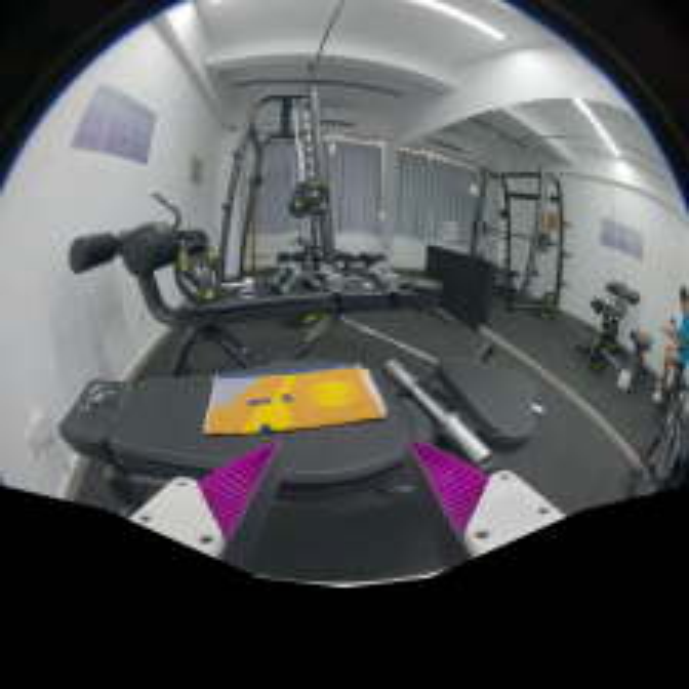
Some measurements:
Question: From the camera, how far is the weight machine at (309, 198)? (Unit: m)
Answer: 2.04 meters

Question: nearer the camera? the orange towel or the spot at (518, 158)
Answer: the orange towel

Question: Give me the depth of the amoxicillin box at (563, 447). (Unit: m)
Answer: not in view

